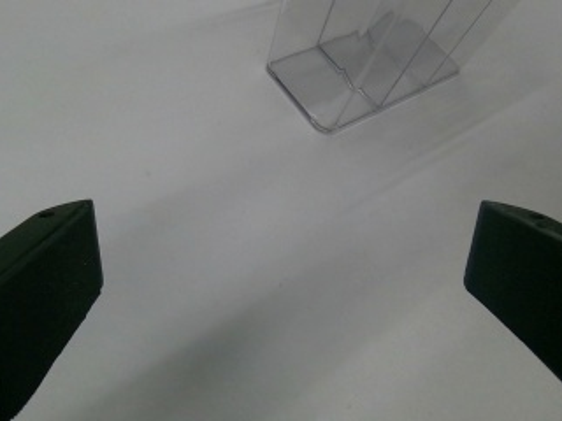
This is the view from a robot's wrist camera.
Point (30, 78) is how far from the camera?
Its depth is about 18.2 cm.
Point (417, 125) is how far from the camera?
Its depth is about 23.1 cm.
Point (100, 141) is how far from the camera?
Its depth is about 17.5 cm.
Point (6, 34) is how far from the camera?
Its depth is about 19.1 cm.
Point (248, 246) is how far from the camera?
Its depth is about 16.8 cm.
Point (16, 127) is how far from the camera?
Its depth is about 16.8 cm.
